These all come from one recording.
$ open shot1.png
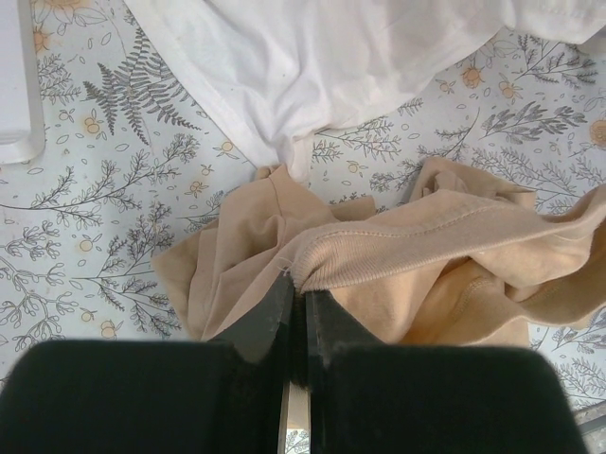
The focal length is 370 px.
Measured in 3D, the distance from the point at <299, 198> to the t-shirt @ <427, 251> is 152 millimeters.
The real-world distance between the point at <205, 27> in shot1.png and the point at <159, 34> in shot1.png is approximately 38 millimeters.
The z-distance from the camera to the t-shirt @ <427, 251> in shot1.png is 131 millimeters.
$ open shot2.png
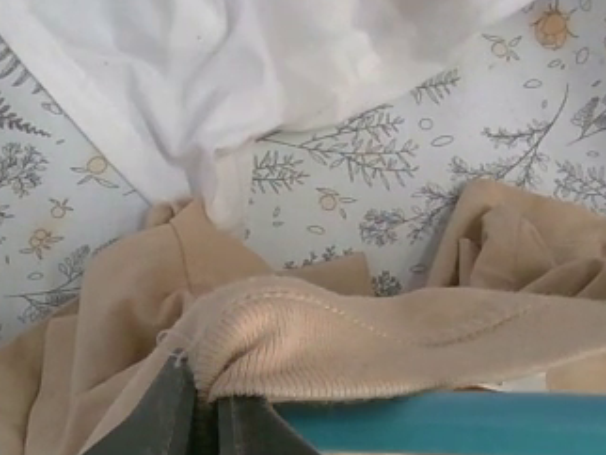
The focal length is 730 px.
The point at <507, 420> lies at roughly 124 millimeters from the camera.
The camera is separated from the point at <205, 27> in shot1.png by 308 millimeters.
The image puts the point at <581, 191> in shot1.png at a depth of 346 millimeters.
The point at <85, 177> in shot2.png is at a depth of 326 millimeters.
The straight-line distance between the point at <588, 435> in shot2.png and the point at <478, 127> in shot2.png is 263 millimeters.
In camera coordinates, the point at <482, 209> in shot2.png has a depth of 343 millimeters.
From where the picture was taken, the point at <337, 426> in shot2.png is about 129 millimeters away.
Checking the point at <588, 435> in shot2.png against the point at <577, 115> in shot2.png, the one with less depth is the point at <588, 435> in shot2.png.
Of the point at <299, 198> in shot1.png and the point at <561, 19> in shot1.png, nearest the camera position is the point at <561, 19> in shot1.png.
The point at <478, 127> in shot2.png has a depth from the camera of 368 millimeters.
